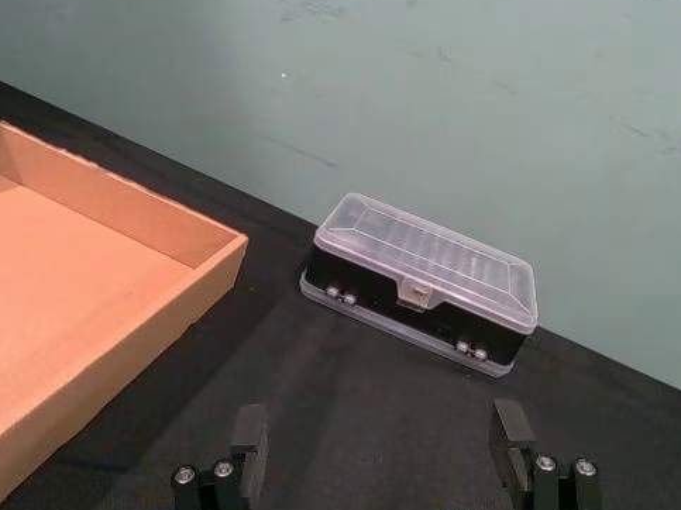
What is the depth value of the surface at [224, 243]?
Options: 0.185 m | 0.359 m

0.359 m

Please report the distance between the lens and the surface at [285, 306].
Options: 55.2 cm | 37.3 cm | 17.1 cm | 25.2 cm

37.3 cm

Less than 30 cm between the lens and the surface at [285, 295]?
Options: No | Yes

No

